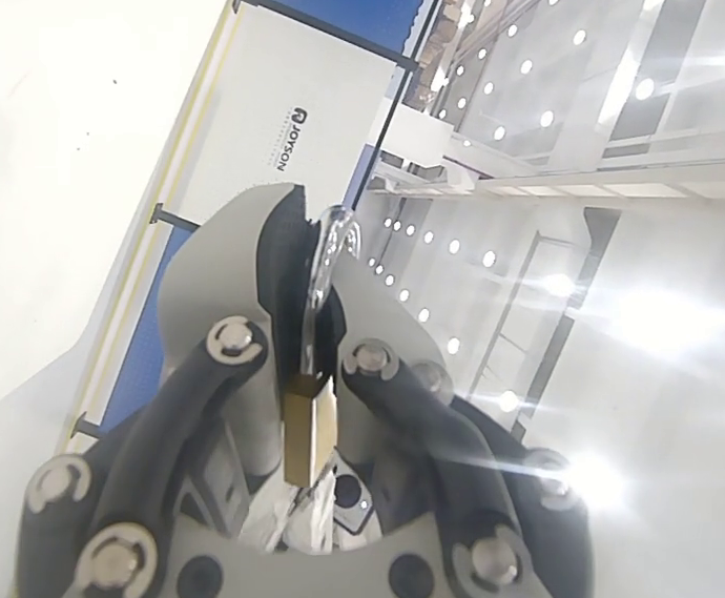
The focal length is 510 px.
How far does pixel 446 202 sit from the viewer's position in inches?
267.66

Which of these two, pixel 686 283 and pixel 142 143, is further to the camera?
pixel 686 283

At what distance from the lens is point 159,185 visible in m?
2.962

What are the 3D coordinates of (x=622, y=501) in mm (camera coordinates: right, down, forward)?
(1773, 1380, 3694)

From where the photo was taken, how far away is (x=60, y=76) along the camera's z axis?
0.306 meters

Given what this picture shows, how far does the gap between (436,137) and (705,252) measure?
2937 mm

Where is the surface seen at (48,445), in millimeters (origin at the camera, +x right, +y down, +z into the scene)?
(-1807, 852, 2840)

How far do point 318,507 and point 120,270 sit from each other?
10.353 ft

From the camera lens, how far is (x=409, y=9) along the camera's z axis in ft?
9.391

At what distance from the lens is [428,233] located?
6.818m

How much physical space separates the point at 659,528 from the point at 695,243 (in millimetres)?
1901

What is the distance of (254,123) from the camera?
295.1 cm

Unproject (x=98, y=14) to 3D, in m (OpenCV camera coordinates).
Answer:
(-0.186, -0.199, 0.315)

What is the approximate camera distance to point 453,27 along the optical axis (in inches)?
228.16

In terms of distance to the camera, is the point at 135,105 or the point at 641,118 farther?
the point at 641,118

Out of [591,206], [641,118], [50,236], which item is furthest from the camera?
[591,206]

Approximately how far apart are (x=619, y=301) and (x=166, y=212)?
3.494 m

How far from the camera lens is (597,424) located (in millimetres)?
4070

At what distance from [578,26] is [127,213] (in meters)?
5.585

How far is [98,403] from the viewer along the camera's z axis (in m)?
3.254

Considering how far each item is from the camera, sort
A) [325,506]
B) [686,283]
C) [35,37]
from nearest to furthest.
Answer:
1. [325,506]
2. [35,37]
3. [686,283]

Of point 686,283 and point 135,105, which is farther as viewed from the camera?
point 686,283

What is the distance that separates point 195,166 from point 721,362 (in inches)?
135.73
